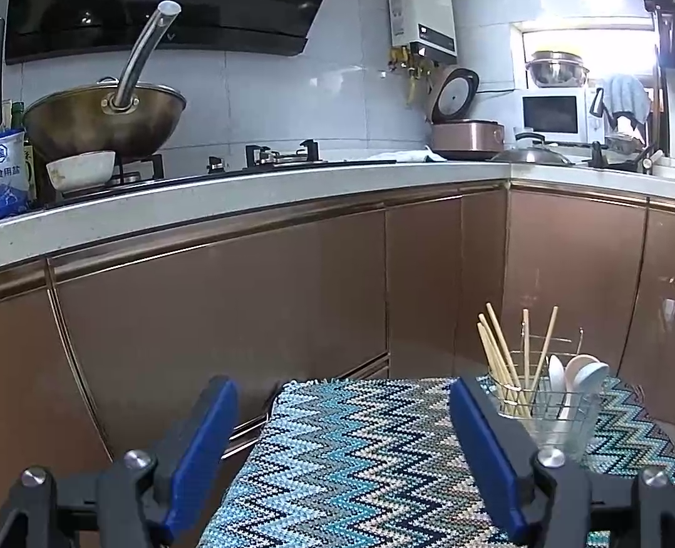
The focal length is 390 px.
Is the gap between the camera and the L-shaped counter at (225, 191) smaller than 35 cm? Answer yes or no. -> no
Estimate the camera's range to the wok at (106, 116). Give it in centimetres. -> roughly 47.7 cm
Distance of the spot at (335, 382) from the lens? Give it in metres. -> roughly 0.620 m
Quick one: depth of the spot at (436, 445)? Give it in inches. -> roughly 18.0 in
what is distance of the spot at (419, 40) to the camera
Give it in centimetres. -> roughly 133.1 cm
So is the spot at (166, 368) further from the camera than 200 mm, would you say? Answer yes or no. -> yes
